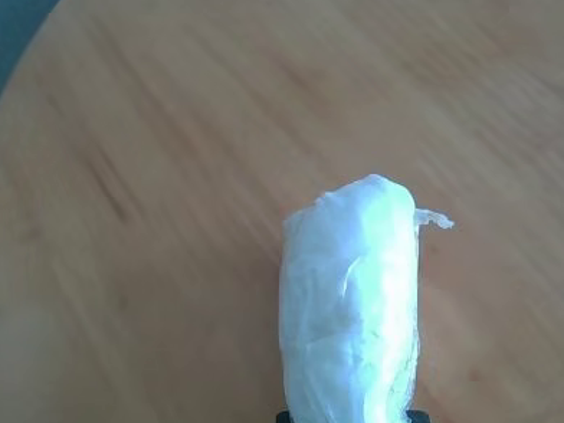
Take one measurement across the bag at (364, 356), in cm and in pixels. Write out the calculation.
Real size ≈ 4.1 cm
Endpoints: (281, 349), (417, 361)
Apparent size = √((417 - 281)² + (361 - 349)²) = 137 px
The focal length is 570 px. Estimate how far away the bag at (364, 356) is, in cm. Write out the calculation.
Depth = focal length × real size / apparent size = 570 × 4.1 / 137 = 17.1 cm
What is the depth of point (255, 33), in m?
0.28
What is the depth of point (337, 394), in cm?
15.5
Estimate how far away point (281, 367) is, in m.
0.21
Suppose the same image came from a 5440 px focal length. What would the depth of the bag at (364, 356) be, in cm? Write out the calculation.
Depth = focal length × real size / apparent size = 5440 × 4.1 / 137 = 162.8 cm
